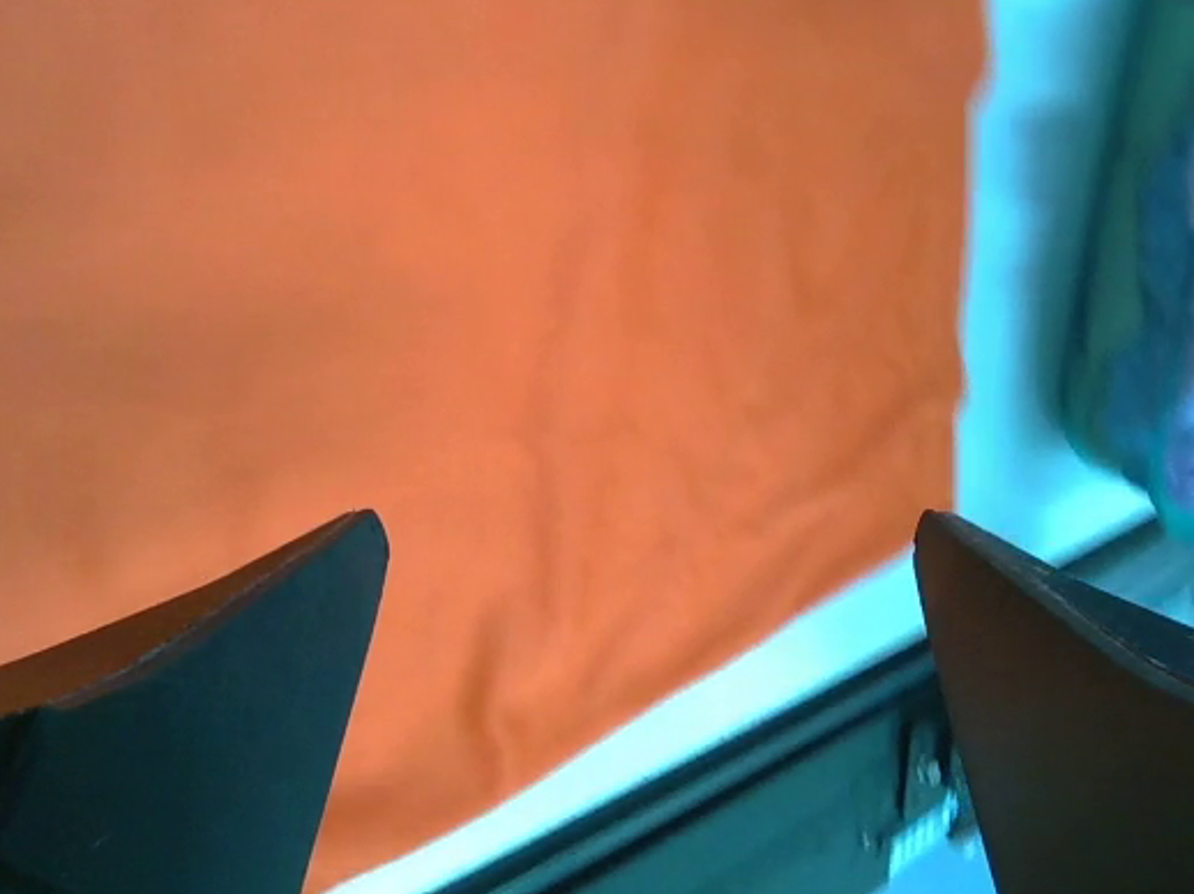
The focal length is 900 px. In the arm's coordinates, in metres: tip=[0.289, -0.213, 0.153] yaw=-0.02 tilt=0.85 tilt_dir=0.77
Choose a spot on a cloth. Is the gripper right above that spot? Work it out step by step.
Cloth: at (499, 203)
Where the gripper would land: (320, 371)
Error right in the picture: about 0.059 m
Error up in the picture: about 0.043 m
Picture right, in the arm's axes = (cos(yaw), sin(yaw)) = (cos(-0.02), sin(-0.02)) = (1.000, -0.020)
Picture up, in the arm's axes = (-sin(yaw), cos(yaw)) = (0.020, 1.000)
Move = error right * picture right + error up * picture up = 0.059 * (1.000, -0.020) + 0.043 * (0.020, 1.000) = (0.060, 0.042) m
Target = tip + move = (0.289, -0.213) + (0.060, 0.042) = (0.349, -0.171) m
Distance to move = sqrt(0.060^2 + 0.042^2) = 0.073 m
Lined up (within 0.02 m)? 0.073 >= 0.02, so no
